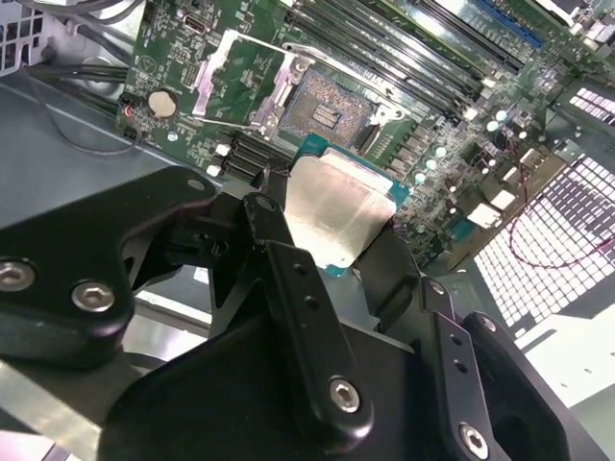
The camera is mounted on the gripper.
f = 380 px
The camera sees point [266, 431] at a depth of 5.8 cm.
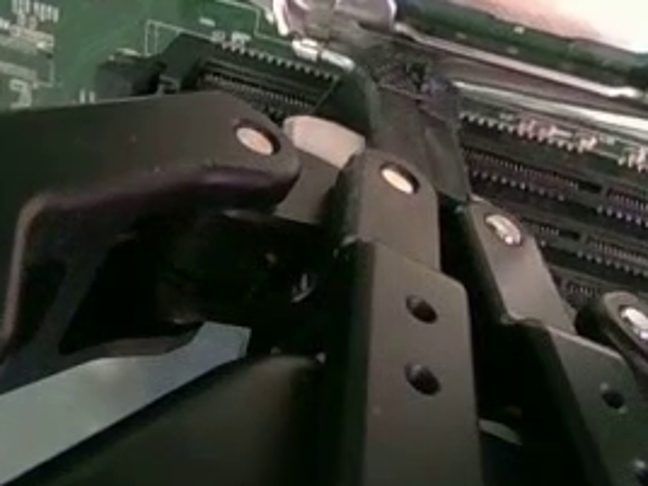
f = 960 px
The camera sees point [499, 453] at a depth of 9.2 cm.
